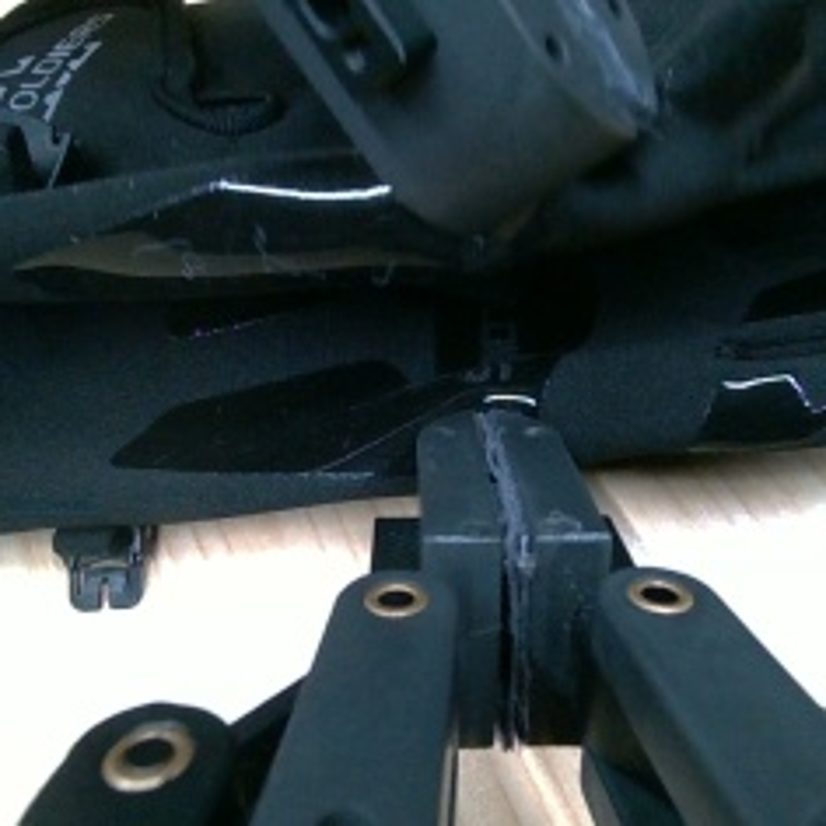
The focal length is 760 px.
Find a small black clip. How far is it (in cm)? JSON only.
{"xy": [103, 565], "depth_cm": 12.7}
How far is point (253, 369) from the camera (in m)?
0.122
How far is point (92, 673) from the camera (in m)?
0.122
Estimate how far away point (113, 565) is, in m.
0.127
